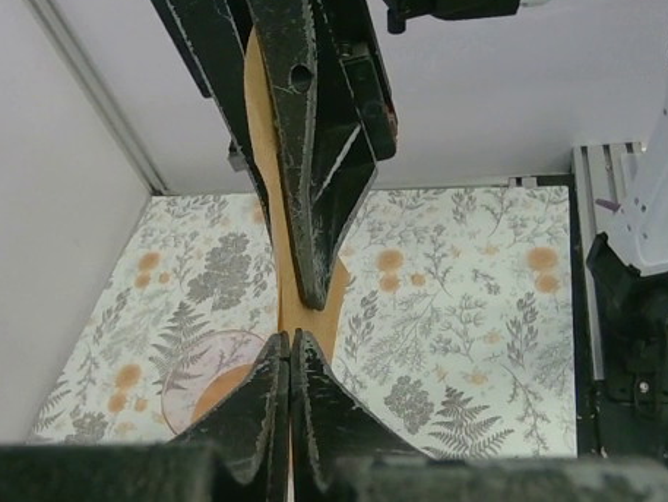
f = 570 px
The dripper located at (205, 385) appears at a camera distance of 76.5 cm.
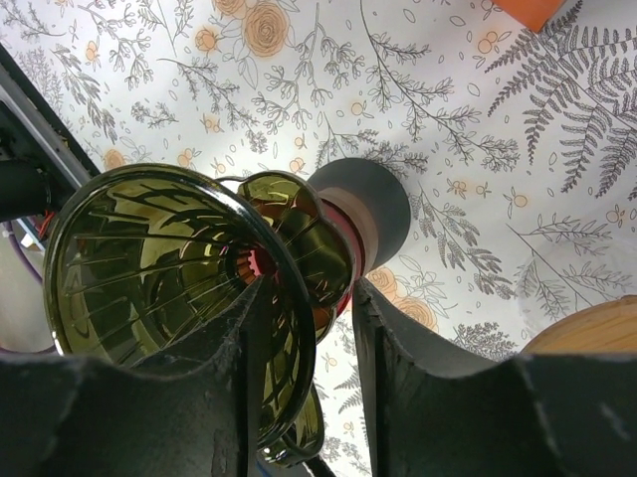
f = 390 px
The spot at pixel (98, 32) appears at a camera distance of 36.0 cm.
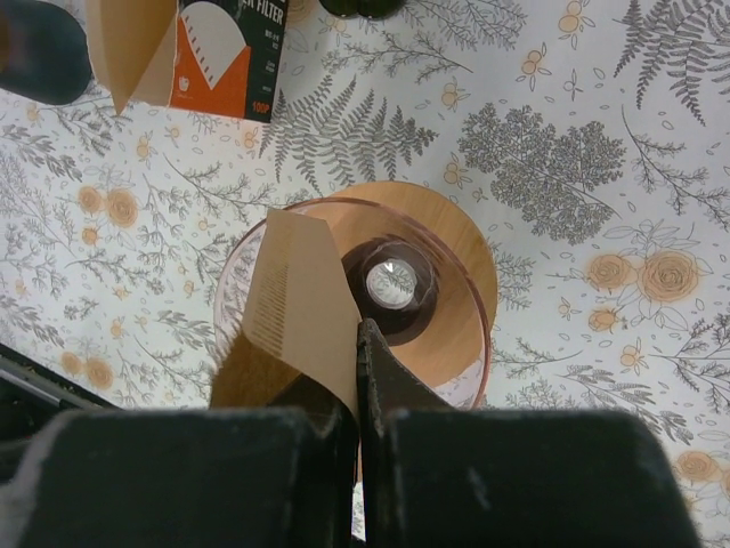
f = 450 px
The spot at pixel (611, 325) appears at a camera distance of 35.2 cm.
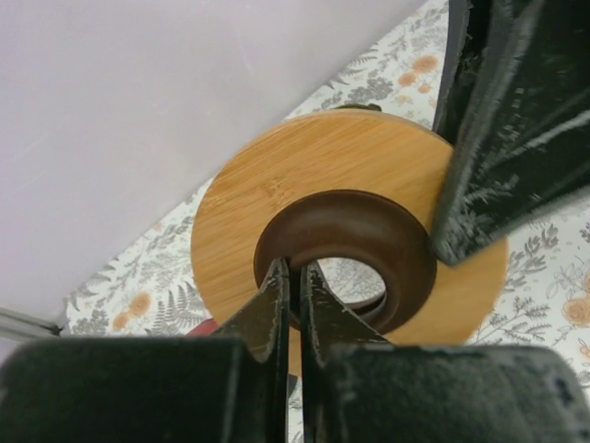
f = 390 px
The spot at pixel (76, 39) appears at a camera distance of 48.1 cm.
